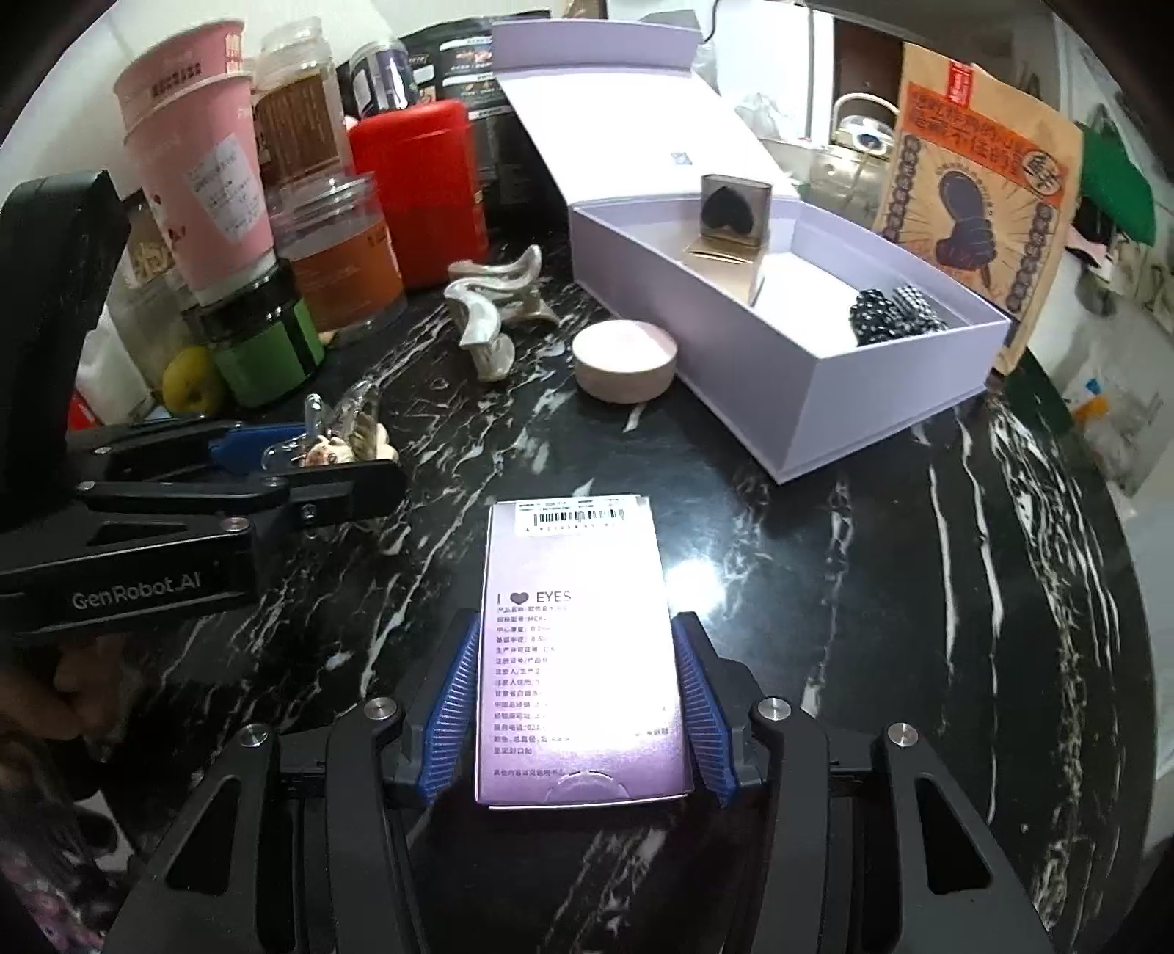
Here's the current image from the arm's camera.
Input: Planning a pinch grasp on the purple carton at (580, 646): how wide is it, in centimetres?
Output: 4.9 centimetres
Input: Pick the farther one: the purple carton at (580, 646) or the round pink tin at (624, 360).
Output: The round pink tin
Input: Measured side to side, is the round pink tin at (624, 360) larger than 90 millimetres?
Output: No
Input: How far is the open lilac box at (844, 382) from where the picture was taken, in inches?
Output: 5.5 inches
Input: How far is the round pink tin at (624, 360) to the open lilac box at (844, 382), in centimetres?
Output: 9.6 centimetres
